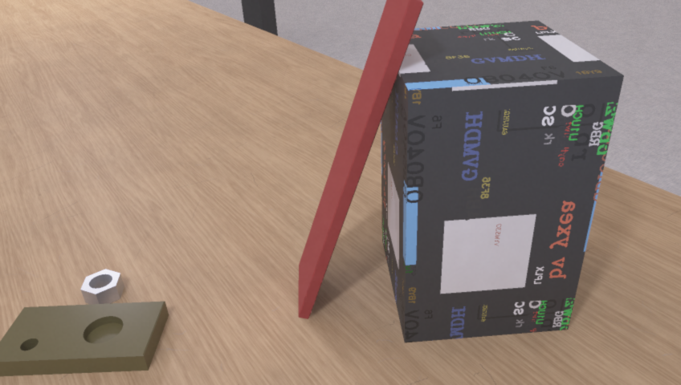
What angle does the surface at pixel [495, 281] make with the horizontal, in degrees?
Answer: 90
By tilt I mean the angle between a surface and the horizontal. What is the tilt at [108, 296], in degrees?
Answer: 90
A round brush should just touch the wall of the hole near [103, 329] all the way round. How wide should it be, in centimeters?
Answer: 1.9
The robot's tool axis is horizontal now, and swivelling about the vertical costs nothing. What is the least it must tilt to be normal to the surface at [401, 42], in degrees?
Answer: 1
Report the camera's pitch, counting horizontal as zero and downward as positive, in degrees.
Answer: 31
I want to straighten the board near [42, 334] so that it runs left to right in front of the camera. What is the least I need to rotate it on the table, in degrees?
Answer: 1
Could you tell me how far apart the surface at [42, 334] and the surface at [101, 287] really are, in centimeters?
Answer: 4.8
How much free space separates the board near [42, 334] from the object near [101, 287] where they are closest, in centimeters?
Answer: 0.8
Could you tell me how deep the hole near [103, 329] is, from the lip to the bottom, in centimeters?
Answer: 0.5
